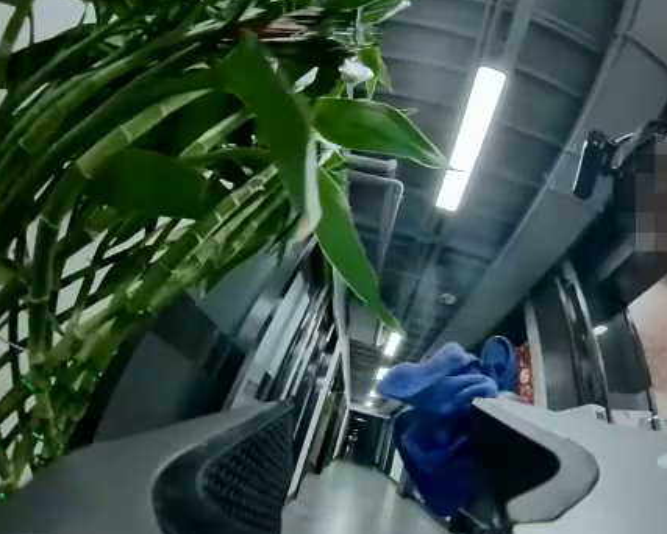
I want to know how far the point at (339, 202) is from the camera. 0.209 metres
The point at (506, 130) from the cloth at (438, 402), distance? 2.240 metres
Estimate depth: the cloth at (438, 402). 0.116 metres
Please give distance of the point at (339, 202) from the point at (345, 239). 0.034 metres
Say which is more distant from the camera: the point at (413, 242) or the point at (338, 210). The point at (413, 242)
Find the depth of the point at (188, 210). 0.139 metres
